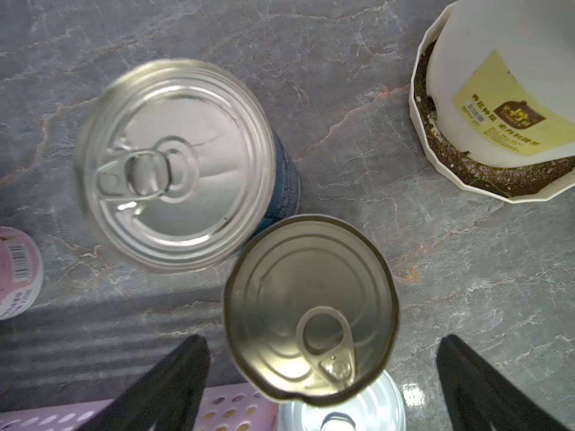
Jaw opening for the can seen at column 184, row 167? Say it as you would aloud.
Nine centimetres.
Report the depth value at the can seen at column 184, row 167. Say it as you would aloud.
Ten centimetres.
